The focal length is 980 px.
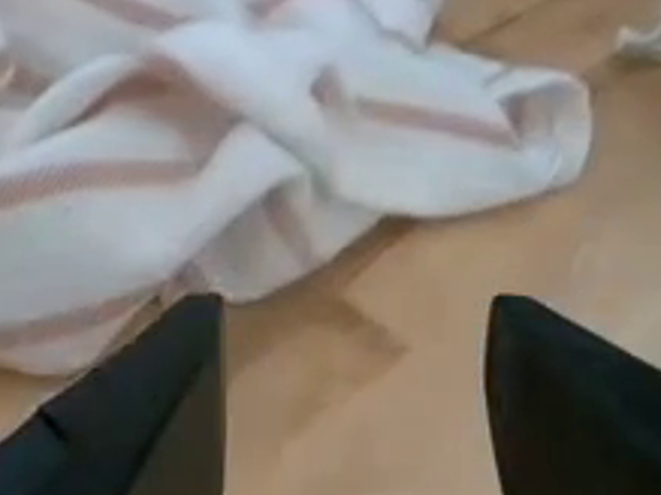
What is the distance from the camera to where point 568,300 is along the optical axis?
0.31 m

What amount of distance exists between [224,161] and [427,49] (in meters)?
0.17

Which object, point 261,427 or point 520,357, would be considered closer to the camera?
point 520,357

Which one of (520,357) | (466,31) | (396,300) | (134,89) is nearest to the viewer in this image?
(520,357)

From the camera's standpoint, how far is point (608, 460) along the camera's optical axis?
0.253 feet

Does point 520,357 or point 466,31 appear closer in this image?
point 520,357

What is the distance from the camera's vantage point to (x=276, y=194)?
0.24 meters

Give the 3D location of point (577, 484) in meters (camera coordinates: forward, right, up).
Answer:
(0.083, 0.020, -0.019)

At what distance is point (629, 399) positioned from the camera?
81 millimetres

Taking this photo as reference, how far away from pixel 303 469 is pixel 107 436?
0.17m

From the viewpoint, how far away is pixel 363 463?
0.781ft

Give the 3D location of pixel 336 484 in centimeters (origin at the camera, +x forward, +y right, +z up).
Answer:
(23.2, 0.1, -5.4)

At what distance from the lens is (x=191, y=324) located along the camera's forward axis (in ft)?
0.31

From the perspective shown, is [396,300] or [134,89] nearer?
[134,89]

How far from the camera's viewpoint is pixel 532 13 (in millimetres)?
462

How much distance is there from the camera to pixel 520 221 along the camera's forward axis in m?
0.33

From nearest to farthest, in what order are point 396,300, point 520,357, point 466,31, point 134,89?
point 520,357, point 134,89, point 396,300, point 466,31

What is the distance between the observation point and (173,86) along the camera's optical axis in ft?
0.77

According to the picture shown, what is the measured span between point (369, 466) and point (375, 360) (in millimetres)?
34

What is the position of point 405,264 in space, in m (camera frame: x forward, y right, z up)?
(0.298, 0.022, -0.005)

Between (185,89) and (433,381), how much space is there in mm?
101

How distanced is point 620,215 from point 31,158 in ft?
0.70

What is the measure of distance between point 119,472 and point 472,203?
25.5 cm
